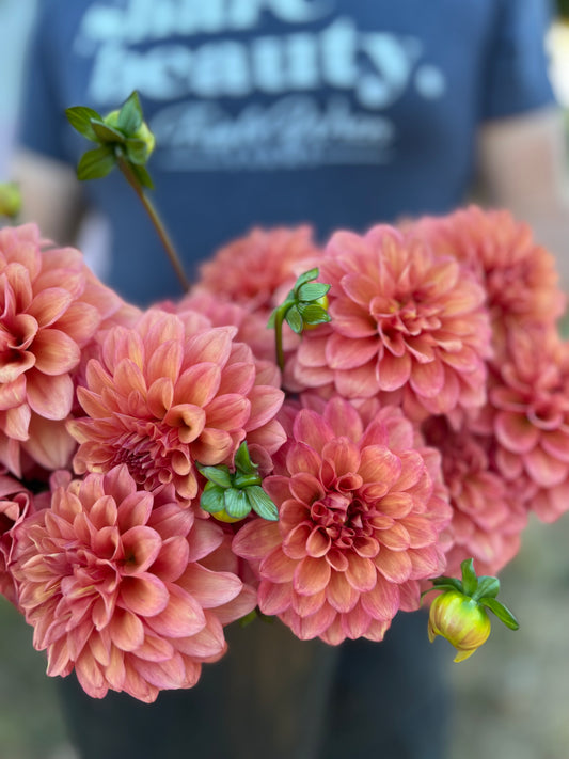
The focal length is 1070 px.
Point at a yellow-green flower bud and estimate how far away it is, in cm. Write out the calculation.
Location: (459, 622)
Edge pixels: (438, 596), (478, 647)
Size in the image = sqrt((478 - 438)^2 + (647 - 596)^2) = 65 px
Physical size ≈ 2.8 cm
Depth = focal length * physical size / size in the image = 1070 * 2.8 / 65 = 46.1 cm
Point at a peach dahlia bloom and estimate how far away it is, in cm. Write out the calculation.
Location: (124, 587)
Edge pixels: (43, 510), (216, 660)
Size in the image = sqrt((216 - 43)^2 + (660 - 510)^2) = 229 px
Physical size ≈ 9.7 cm
Depth = focal length * physical size / size in the image = 1070 * 9.7 / 229 = 45.3 cm
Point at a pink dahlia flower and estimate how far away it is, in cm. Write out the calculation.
Location: (346, 526)
Edge pixels: (320, 637), (376, 417)
Size in the image = sqrt((376 - 320)^2 + (637 - 417)^2) = 227 px
Physical size ≈ 9.9 cm
Depth = focal length * physical size / size in the image = 1070 * 9.9 / 227 = 46.7 cm
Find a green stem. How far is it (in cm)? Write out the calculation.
Location: (154, 221)
Edge pixels: (119, 154), (189, 287)
Size in the image = sqrt((189 - 119)^2 + (287 - 154)^2) = 150 px
Physical size ≈ 7.8 cm
Depth = focal length * physical size / size in the image = 1070 * 7.8 / 150 = 55.6 cm
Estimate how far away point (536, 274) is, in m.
0.589
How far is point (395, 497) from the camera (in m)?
0.469
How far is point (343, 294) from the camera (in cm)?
50.9
